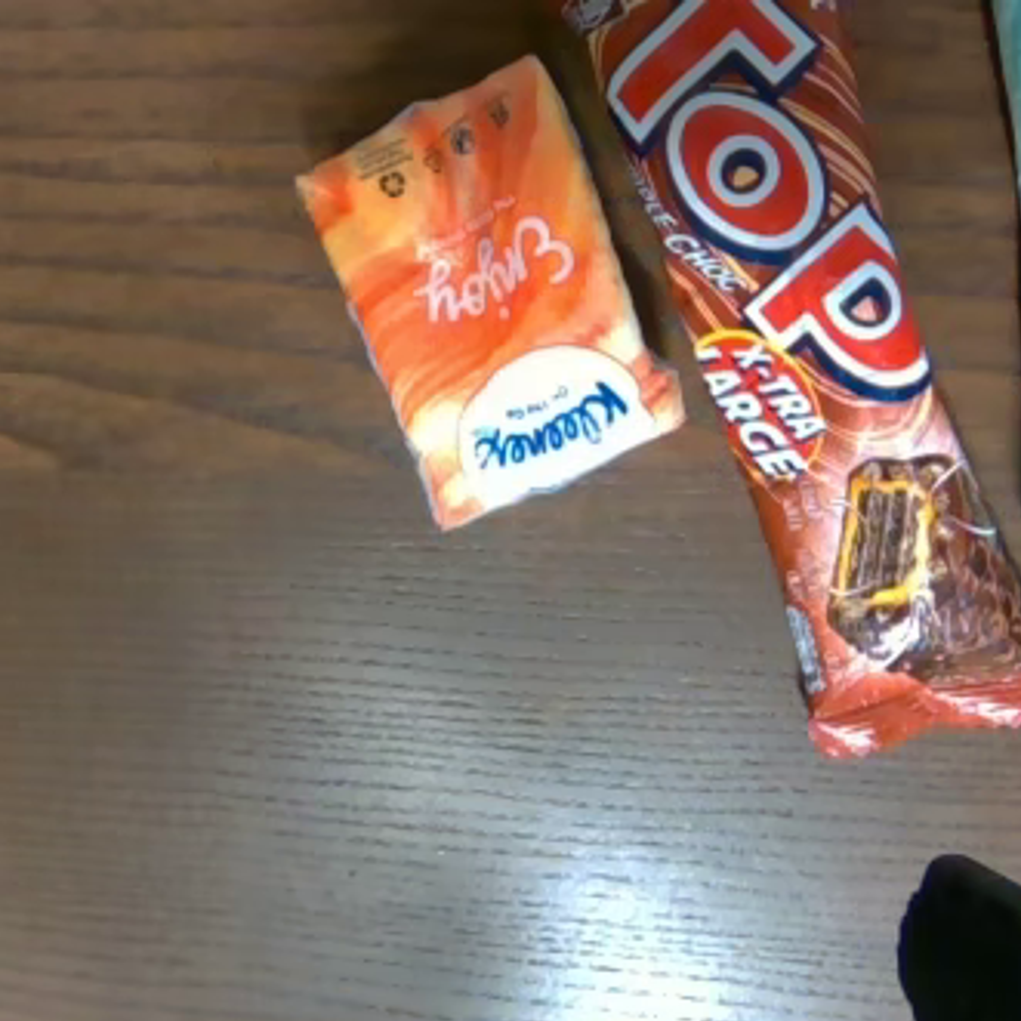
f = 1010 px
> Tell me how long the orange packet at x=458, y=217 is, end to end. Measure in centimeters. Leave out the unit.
7.5
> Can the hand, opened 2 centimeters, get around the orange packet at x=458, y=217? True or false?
False.
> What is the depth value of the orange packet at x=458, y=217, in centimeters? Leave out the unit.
18.3
